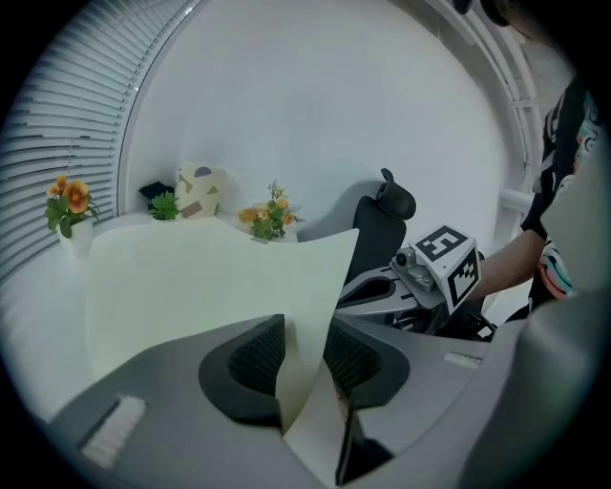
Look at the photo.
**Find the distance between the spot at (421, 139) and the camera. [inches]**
21.5 inches

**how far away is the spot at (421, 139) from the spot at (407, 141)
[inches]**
4.6 inches

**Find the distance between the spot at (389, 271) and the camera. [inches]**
7.8 inches

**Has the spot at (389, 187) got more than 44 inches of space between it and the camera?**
no

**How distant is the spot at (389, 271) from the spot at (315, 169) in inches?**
20.5 inches

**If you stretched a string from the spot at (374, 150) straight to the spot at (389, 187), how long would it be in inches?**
9.6 inches

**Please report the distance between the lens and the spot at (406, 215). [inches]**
23.1 inches

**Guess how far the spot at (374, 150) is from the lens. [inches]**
21.9 inches

